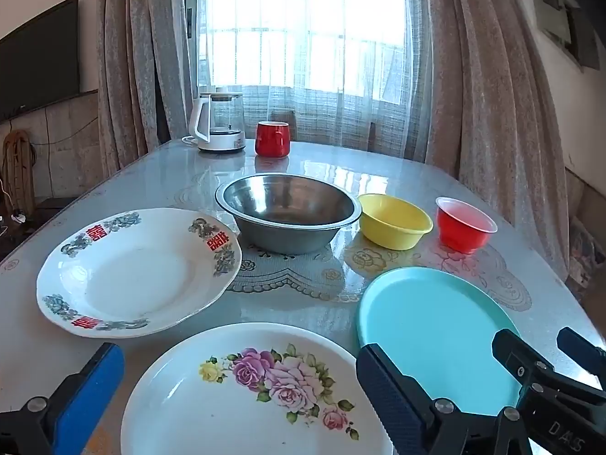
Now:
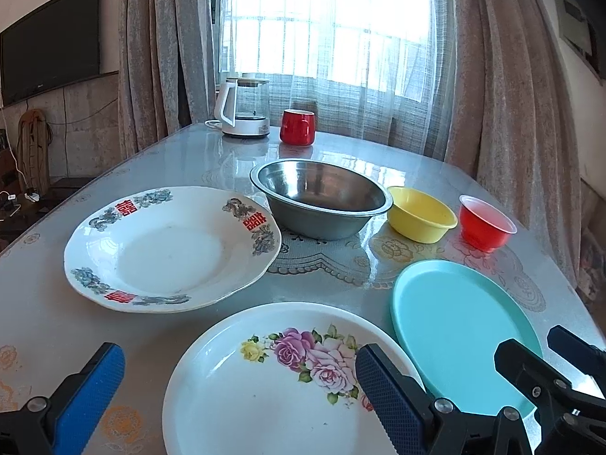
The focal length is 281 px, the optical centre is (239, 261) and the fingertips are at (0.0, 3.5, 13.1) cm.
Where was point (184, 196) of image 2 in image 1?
[152, 218]
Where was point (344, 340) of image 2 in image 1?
[304, 358]
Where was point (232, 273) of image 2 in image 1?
[193, 294]
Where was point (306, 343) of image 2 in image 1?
[266, 362]
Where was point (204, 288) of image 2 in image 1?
[167, 310]
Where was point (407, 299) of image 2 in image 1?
[376, 311]
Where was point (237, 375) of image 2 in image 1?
[195, 396]
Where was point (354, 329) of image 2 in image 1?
[313, 347]
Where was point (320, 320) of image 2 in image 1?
[278, 340]
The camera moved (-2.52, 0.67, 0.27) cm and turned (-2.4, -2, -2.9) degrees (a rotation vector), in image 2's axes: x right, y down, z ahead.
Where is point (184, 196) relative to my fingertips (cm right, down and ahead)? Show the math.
Match in image 1: (152, 218)
Lens distortion: too large to triangulate
Estimated depth ≈ 31.7 cm
Right of the camera ≈ -6.4 cm
Down from the camera ≈ -7.6 cm
From the fingertips = (right, down, depth) - fingertips = (-6.4, -7.6, 31.7) - (0.0, 3.5, 13.1) = (-6.4, -11.1, 18.6) cm
If I closed now, would that point be between the fingertips? no
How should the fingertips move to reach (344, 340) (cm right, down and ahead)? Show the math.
Match in image 1: (304, 358)
Lens distortion: too large to triangulate
Estimated depth ≈ 18.0 cm
Right of the camera ≈ 7.3 cm
Down from the camera ≈ 5.4 cm
From the fingertips = (right, down, depth) - fingertips = (7.3, 5.4, 18.0) - (0.0, 3.5, 13.1) = (7.3, 1.9, 4.9) cm
If I closed now, would that point be between the fingertips? no
